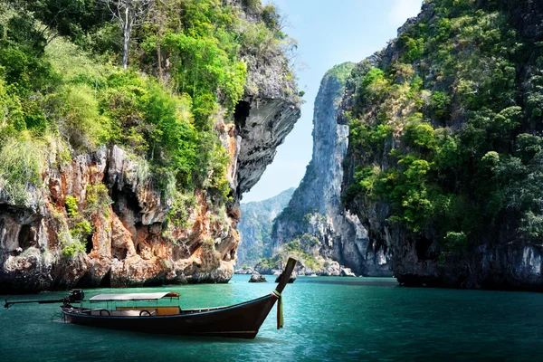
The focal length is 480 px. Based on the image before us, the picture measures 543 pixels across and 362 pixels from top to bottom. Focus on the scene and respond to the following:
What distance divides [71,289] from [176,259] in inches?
343

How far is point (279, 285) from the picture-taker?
11164 millimetres

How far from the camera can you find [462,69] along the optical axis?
1391 inches

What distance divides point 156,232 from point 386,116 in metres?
22.4

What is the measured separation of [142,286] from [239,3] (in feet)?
86.3

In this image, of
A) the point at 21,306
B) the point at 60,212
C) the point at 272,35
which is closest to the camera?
the point at 21,306

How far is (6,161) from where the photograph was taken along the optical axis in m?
17.8

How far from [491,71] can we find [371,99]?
41.1 feet

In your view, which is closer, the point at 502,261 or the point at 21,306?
the point at 21,306

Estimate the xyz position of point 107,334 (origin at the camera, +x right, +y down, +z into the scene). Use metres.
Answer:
(-4.21, 3.93, 12.18)

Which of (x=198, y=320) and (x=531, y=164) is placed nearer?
(x=198, y=320)

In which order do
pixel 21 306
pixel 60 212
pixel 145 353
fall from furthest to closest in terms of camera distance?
pixel 60 212
pixel 21 306
pixel 145 353

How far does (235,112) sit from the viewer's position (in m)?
39.1

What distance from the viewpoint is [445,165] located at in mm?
32906

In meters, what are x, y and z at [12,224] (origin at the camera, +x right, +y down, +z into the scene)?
(-10.01, 1.69, 18.36)

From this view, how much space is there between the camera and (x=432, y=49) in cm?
4159

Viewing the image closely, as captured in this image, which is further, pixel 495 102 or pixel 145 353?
pixel 495 102

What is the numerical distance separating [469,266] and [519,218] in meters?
4.94

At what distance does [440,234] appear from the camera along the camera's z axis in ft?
107

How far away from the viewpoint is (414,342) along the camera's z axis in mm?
11414

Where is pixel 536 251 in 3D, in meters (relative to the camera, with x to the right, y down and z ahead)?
(15.41, 4.08, 27.69)

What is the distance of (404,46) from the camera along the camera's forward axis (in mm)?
45844

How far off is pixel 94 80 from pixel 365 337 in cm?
1990
